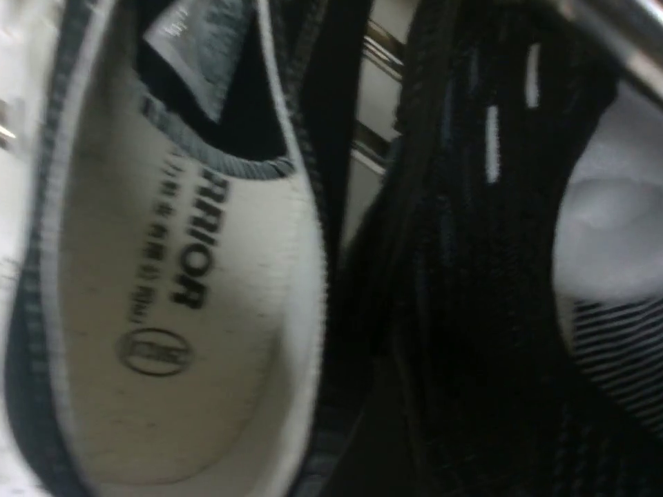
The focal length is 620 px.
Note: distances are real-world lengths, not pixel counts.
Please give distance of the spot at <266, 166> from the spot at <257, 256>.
0.023 m
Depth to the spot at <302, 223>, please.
0.165 m
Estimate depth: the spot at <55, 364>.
0.096 m
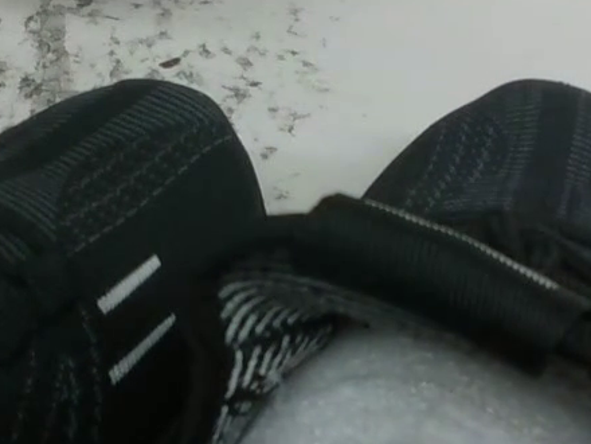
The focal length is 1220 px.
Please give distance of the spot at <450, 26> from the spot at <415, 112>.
0.052 m
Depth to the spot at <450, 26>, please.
0.415 m
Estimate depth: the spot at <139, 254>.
0.243 m
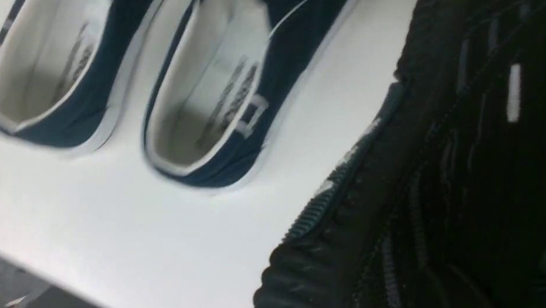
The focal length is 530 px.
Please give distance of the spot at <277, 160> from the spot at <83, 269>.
0.164 m
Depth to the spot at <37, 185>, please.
0.394 m
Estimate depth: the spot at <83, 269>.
0.382 m
